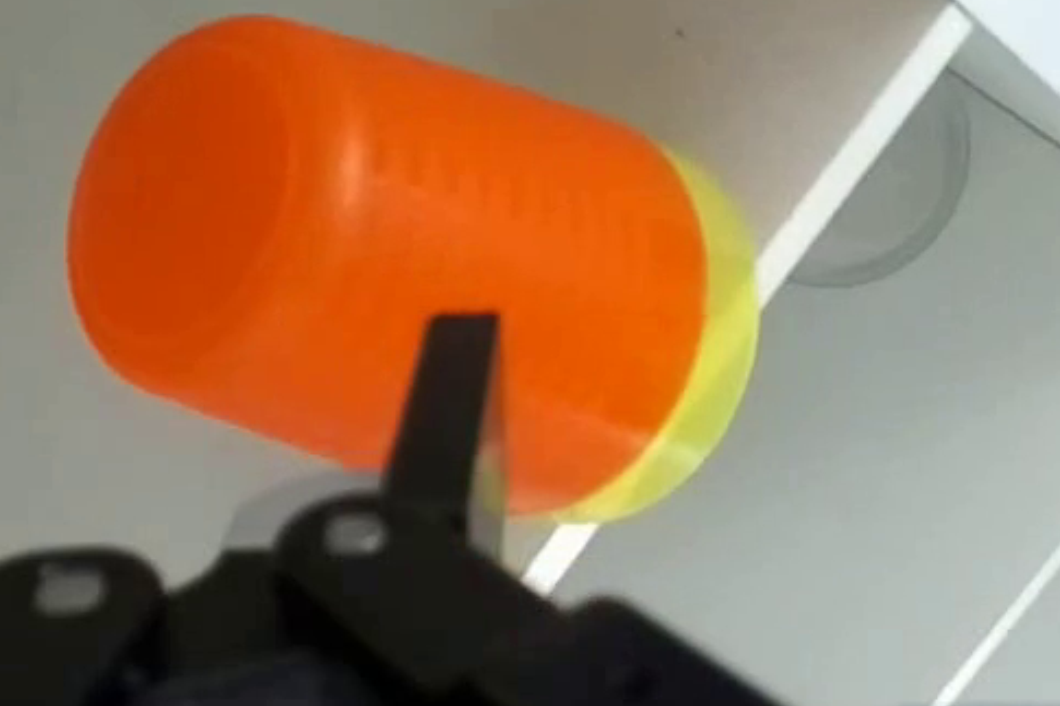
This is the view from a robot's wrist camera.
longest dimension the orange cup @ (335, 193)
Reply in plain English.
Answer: It measures roughly 0.121 metres.
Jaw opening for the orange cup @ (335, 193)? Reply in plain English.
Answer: Looks like 0.064 metres.
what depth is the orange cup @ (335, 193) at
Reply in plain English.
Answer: Maybe 0.220 metres.
